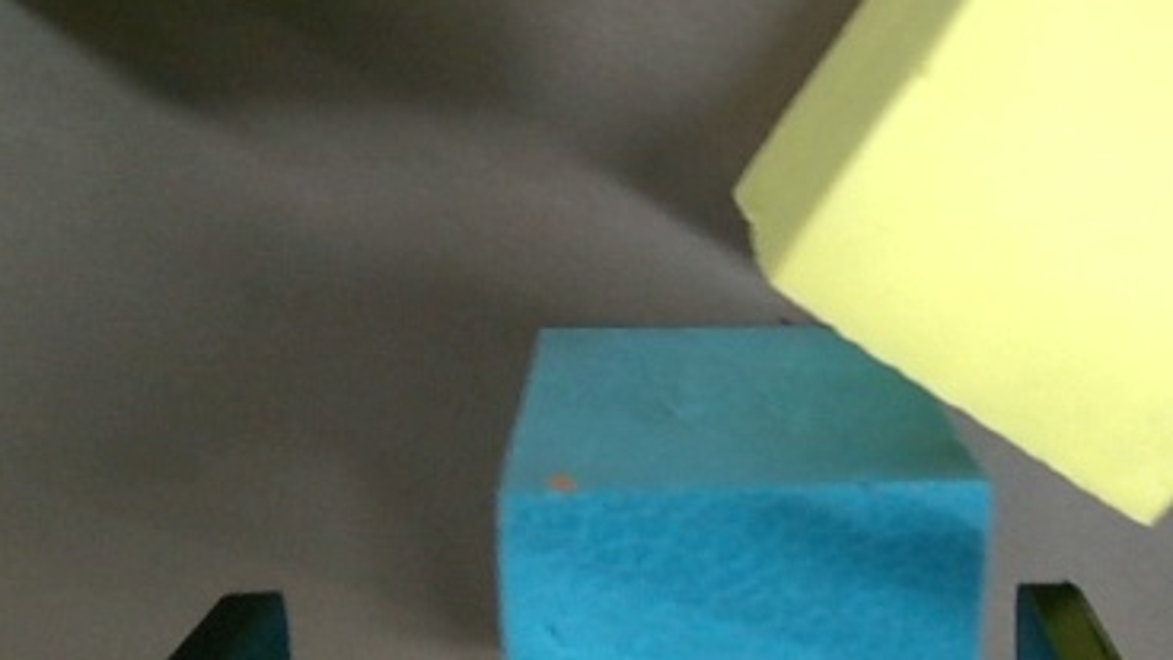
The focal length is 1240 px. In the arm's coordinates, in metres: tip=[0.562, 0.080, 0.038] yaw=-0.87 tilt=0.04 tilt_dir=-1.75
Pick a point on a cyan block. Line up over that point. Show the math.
Cyan block: pixel (737, 632)
Going straight down, the gripper lands at: (656, 604)
Error right in the picture ≈ 0.010 m
Error up in the picture ≈ 0.006 m (as if seen from straight overhead; perspective puts the point's pixel below the landing spot)
Picture right, in the arm's axes = (cos(yaw), sin(yaw)) = (cos(-0.87), sin(-0.87)) = (0.645, -0.764)
Picture up, in the arm's axes = (-sin(yaw), cos(yaw)) = (0.764, 0.645)
Move = error right × picture right + error up × picture up = 0.010 × (0.645, -0.764) + 0.006 × (0.764, 0.645) = (0.011, -0.004) m
Goal = tip + move = (0.562, 0.080) + (0.011, -0.004) = (0.573, 0.076) m
Distance to move = √(0.011² + (-0.004)²) = 0.012 m
Lined up already (within 0.02 m)? 0.012 < 0.02, so yes
